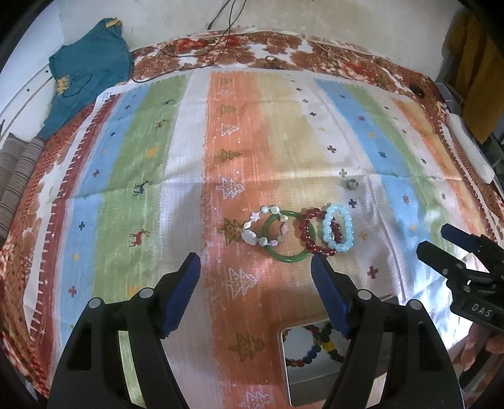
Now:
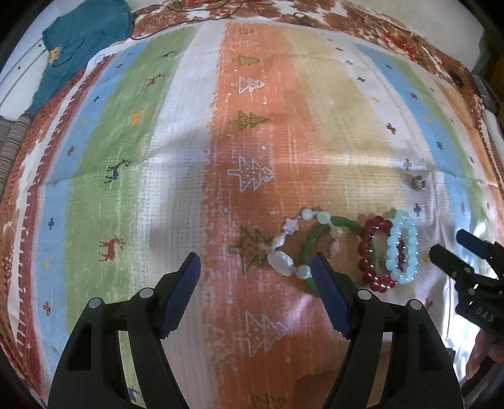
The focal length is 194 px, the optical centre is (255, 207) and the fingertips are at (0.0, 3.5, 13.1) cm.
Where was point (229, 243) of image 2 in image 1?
[218, 227]
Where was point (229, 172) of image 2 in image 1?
[216, 188]
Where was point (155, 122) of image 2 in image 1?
[167, 156]
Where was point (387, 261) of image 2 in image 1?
[324, 236]
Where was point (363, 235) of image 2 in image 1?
[303, 219]
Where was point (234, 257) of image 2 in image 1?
[221, 235]
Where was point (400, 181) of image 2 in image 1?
[335, 185]
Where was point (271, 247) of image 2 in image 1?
[243, 228]
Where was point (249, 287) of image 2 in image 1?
[231, 253]
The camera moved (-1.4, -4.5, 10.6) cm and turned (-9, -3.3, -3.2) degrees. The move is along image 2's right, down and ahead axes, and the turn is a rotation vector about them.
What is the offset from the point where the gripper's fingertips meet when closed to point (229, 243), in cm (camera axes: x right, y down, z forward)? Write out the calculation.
Same point in image 1: (218, 227)
Lens distortion: small
With the camera's turn undone = (218, 227) rotated by (9, 3.3, 3.2) degrees = (229, 195)
Shift in y = 195 - 243 = -48 px
Pixels from centre = 195 - 207 = -12 px
Depth = (focal length × move down - pixels from centre × move ahead) / shift = (194 × (-4.5) - (-12) × 10.6) / (-48) = (-873 - (-127.2)) / (-48) = -745.8 / (-48) = 15.5 cm
Right of the camera = (x - centre x) × depth / focal length = (229 - 255) × 15.5 / 194 = -2.1 cm
Down from the camera = (y - centre y) × depth / focal length = (243 - 207) × 15.5 / 194 = 2.9 cm
From the fingertips = (right, down, depth) - fingertips = (-2.1, 2.9, 15.5) - (0.0, 3.5, 13.1) = (-2.1, -0.6, 2.4) cm
Is that point where the fingertips would close? no
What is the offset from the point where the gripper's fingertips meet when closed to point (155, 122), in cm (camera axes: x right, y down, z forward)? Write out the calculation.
Same point in image 1: (167, 156)
Lens distortion: too large to triangulate
Depth by eye ≈ 18.7 cm
Right of the camera ≈ -11.5 cm
Down from the camera ≈ -9.8 cm
From the fingertips = (right, down, depth) - fingertips = (-11.5, -9.8, 18.7) - (0.0, 3.5, 13.1) = (-11.5, -13.3, 5.6) cm
Is that point where the fingertips would close? no
